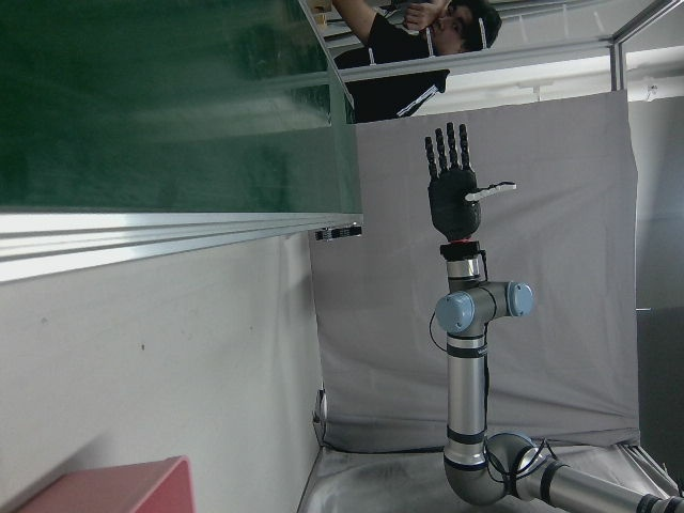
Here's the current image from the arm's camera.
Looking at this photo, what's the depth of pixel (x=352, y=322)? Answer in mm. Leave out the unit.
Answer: 1515
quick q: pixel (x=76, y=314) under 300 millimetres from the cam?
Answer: No
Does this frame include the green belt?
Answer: Yes
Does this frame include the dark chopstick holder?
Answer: No
